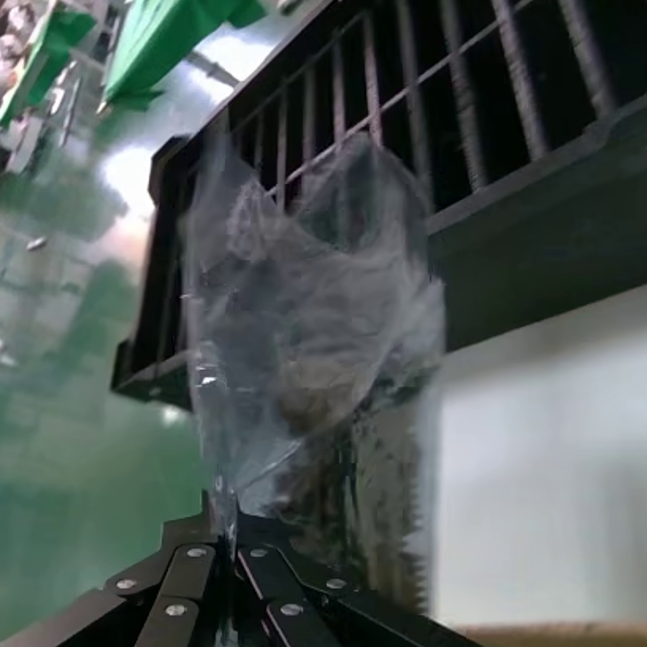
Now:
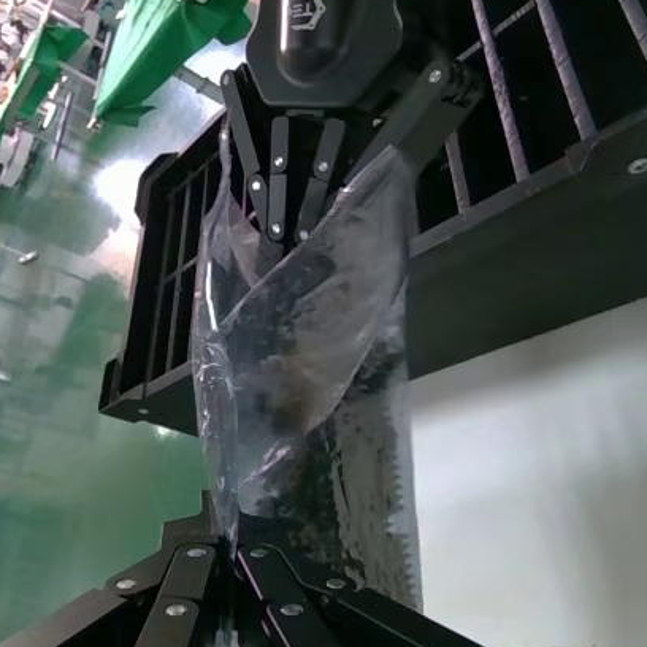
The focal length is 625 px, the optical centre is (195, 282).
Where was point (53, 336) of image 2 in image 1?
[60, 323]
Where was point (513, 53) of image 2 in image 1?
[532, 31]
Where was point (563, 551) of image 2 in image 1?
[574, 532]
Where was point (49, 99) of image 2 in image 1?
[58, 84]
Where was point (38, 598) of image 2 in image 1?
[46, 580]
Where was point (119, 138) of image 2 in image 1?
[128, 124]
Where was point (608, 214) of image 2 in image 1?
[627, 194]
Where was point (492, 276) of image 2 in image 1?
[507, 257]
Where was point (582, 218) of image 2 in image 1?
[601, 197]
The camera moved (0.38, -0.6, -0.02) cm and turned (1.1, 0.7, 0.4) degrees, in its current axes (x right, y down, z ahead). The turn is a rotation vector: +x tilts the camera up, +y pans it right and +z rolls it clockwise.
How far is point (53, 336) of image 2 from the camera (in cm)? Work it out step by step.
Same point in image 1: (60, 323)
Lens distortion: small
With the camera's turn undone = (60, 323) rotated by (-1.1, -0.7, -0.4) degrees = (52, 336)
Disparity in x = 52 - 53 = -1 px, too small to triangulate
Estimated depth ≈ 420.7 cm
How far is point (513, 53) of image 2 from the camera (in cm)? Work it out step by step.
Same point in image 1: (532, 31)
Lens distortion: small
With the camera's turn undone = (532, 31) rotated by (-1.1, -0.7, -0.4) degrees = (518, 44)
Disparity in y = 44 - 53 = -9 px, too small to triangulate
Estimated depth ≈ 42.0 cm
